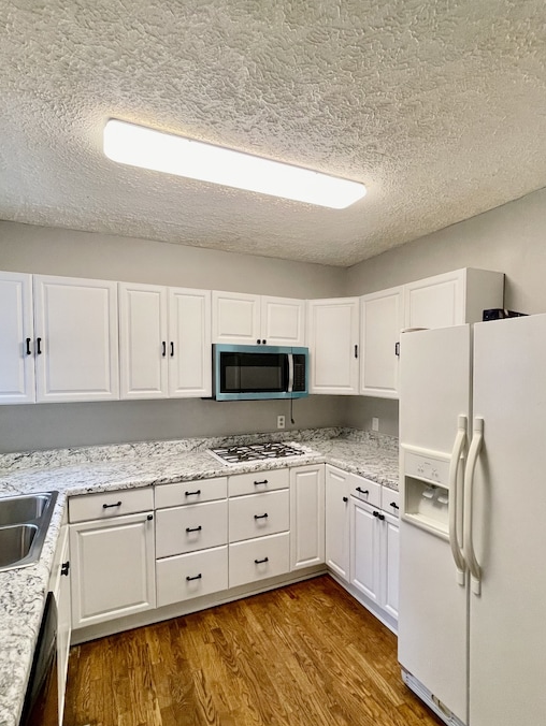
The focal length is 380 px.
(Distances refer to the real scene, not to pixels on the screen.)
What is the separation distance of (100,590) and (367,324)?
251 cm

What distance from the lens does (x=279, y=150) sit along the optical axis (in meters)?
1.72

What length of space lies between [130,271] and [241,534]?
6.76 feet

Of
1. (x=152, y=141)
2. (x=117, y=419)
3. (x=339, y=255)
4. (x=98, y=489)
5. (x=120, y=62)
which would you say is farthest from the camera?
(x=339, y=255)

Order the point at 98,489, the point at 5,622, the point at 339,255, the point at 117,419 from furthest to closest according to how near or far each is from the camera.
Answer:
1. the point at 339,255
2. the point at 117,419
3. the point at 98,489
4. the point at 5,622

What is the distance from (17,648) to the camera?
879 millimetres

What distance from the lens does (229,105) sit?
1434mm

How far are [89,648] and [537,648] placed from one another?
7.29 ft

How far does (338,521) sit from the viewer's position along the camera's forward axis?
2.60 meters

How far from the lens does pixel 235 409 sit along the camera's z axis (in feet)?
10.4

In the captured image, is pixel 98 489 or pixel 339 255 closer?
pixel 98 489

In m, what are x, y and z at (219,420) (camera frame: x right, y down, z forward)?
(-0.45, 0.49, 3.11)

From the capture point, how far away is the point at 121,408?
2779mm

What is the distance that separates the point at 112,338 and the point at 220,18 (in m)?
1.86

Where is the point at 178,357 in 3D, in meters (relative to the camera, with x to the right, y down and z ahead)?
(-0.67, -0.03, 2.69)

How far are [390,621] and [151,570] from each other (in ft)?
4.89

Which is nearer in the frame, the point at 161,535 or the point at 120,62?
the point at 120,62

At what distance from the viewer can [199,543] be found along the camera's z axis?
2.33m

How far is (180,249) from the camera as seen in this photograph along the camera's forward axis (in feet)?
9.86

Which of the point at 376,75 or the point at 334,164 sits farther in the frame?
the point at 334,164

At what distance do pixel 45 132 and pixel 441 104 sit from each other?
60.8 inches

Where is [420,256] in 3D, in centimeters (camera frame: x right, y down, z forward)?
(110, -79, 287)

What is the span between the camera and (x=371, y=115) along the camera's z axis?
1.49 m
